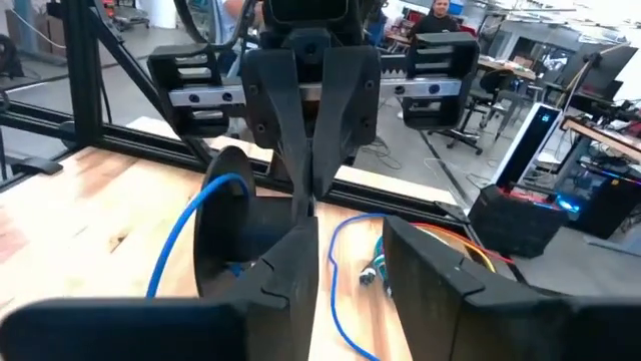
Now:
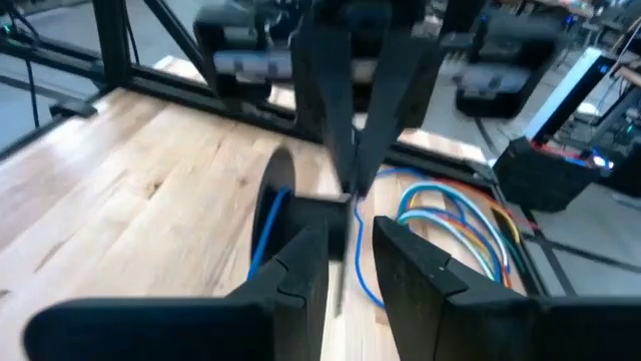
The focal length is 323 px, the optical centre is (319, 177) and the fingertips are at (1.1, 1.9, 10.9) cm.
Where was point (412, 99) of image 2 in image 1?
[360, 112]
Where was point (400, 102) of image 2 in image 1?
[346, 108]
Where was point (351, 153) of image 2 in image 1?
[304, 158]
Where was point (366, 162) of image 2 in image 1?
[318, 162]
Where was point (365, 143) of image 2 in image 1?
[316, 145]
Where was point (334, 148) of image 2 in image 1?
[292, 163]
